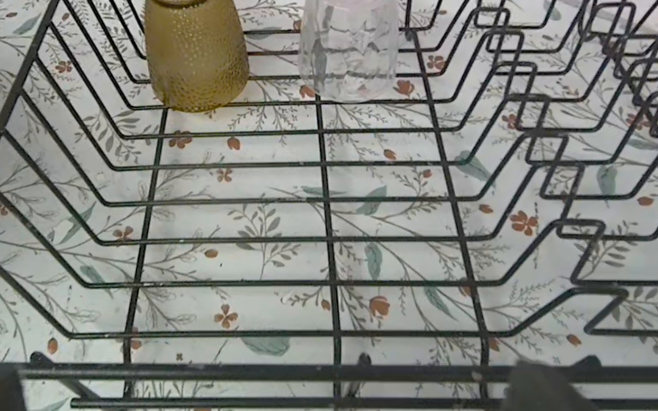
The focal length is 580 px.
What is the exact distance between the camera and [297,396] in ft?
1.070

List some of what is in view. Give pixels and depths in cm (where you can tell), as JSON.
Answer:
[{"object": "rack", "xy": [208, 372]}, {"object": "tumbler", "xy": [195, 38], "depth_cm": 35.3}]

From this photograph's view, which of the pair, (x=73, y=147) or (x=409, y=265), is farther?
(x=73, y=147)

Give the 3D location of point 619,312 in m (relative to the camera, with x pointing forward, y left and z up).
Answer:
(0.365, -0.161, -0.051)

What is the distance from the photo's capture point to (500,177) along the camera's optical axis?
0.410m

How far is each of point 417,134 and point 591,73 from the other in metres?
0.161

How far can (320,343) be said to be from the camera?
342 millimetres

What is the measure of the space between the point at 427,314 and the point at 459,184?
9.1 cm

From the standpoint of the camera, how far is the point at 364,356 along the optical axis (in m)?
0.337

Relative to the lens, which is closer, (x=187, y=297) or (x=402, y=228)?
(x=187, y=297)

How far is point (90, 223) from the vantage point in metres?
0.370

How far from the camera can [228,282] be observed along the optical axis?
0.352 metres

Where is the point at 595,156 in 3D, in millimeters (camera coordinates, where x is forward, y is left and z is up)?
(425, -183, 36)

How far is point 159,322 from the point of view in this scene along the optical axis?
340 millimetres

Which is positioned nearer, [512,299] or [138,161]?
[512,299]

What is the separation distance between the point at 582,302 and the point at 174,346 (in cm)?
23.3

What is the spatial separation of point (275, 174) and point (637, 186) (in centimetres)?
23.7

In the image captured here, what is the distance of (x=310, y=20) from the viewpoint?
0.370m
